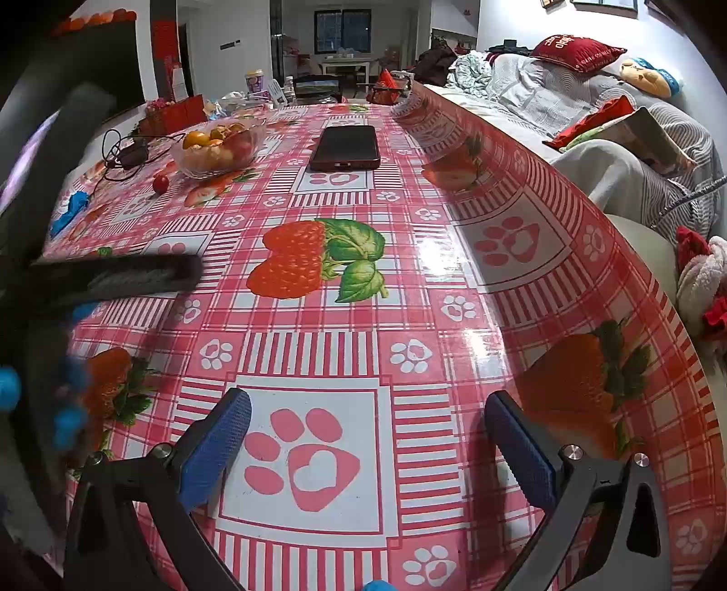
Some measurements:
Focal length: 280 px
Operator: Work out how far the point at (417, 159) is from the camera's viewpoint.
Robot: 0.278 metres
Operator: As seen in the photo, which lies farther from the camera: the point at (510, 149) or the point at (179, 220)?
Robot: the point at (179, 220)
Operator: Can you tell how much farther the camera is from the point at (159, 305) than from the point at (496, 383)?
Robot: 0.028 metres
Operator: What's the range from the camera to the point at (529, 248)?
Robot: 0.147 metres
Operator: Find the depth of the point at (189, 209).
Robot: 0.218 metres
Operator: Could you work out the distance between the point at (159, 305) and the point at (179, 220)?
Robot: 0.107 metres
